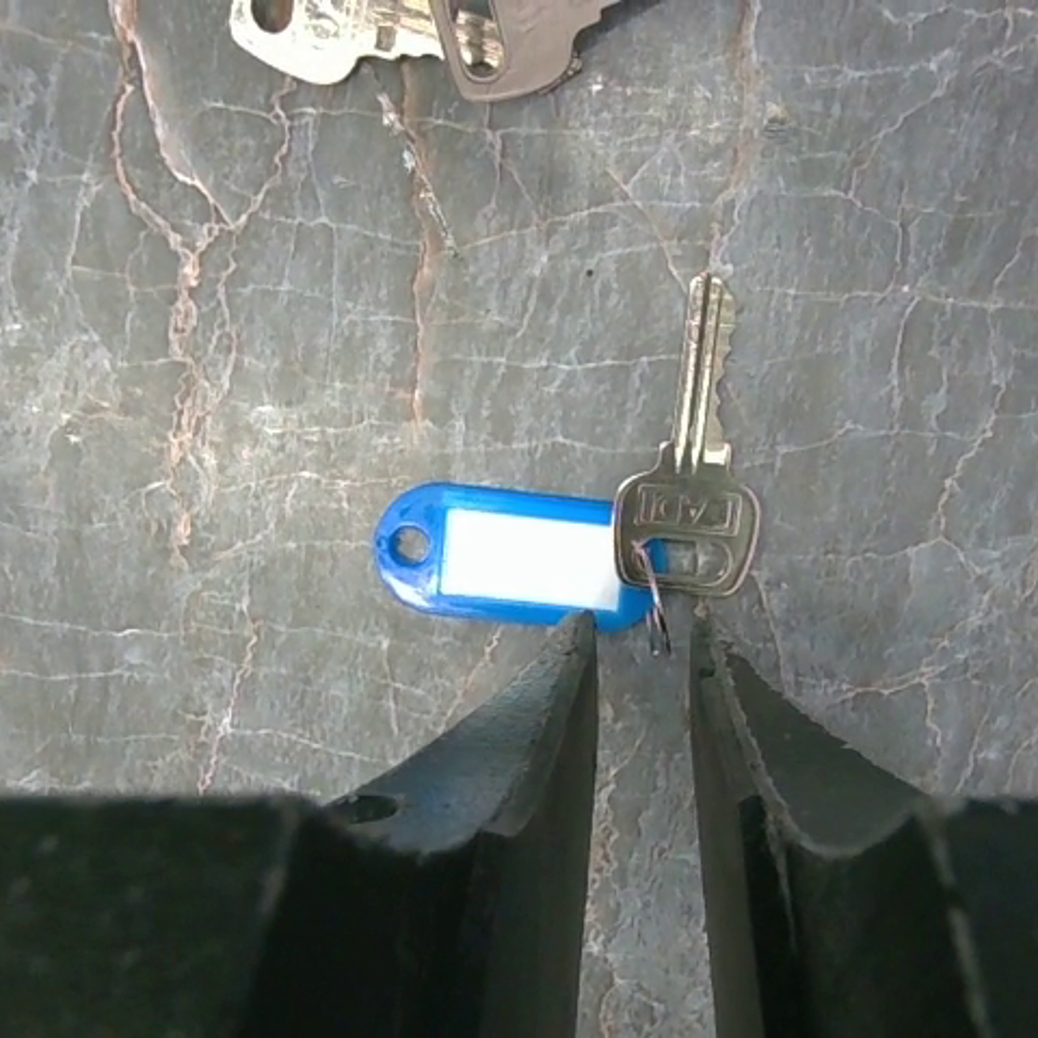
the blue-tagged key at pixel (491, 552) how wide 2.2 cm.
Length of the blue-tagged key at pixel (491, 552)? 4.1 cm.
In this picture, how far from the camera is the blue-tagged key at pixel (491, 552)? 15.7 cm.
